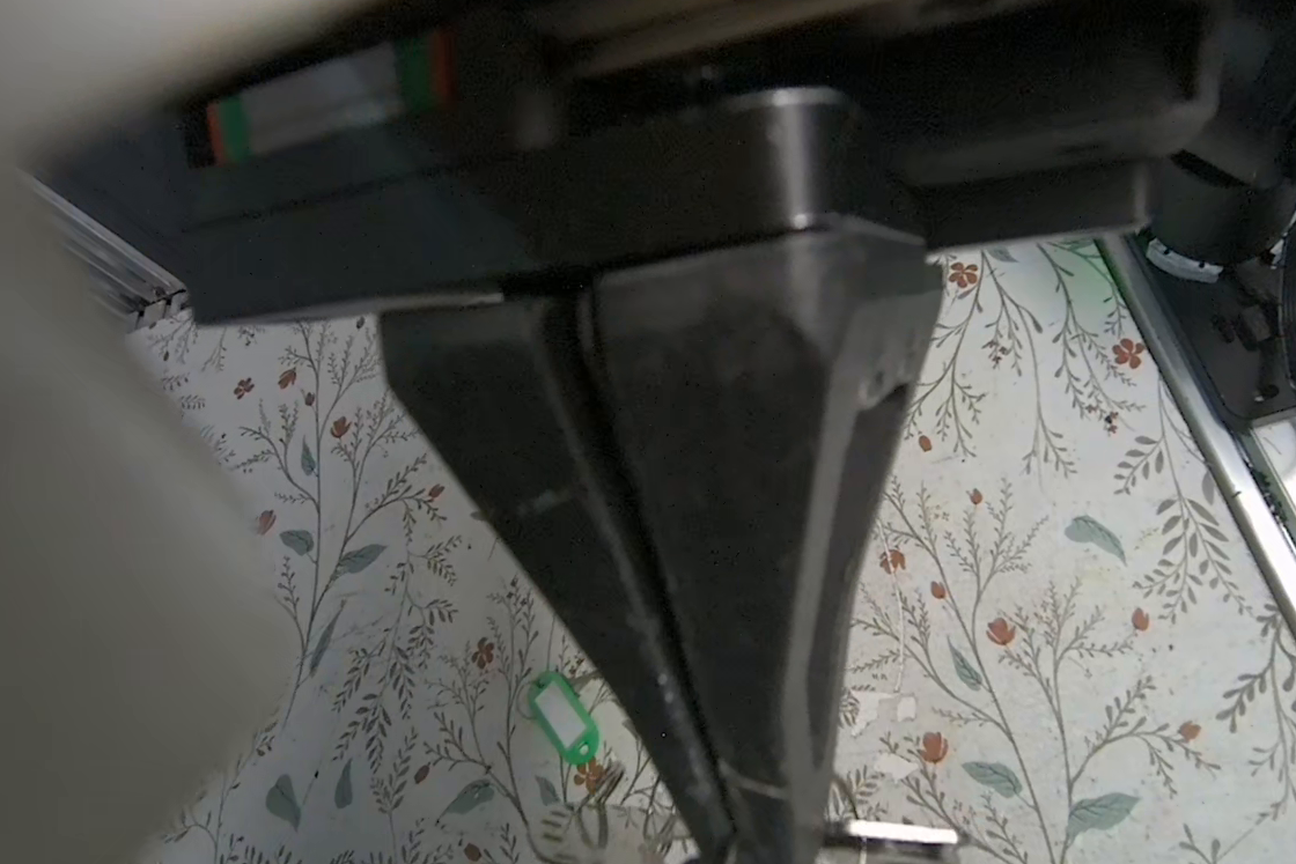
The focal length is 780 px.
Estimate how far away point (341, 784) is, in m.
0.422
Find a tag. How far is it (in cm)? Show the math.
Position in the image: (564, 716)
Edges: (538, 677), (591, 763)
Size in the image = √((591 − 538)² + (763 − 677)²) = 101 px
Real size ≈ 4.9 cm
Depth = focal length × real size / size in the image = 780 × 4.9 / 101 = 37.8 cm
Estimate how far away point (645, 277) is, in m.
0.061
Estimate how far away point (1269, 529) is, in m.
0.336
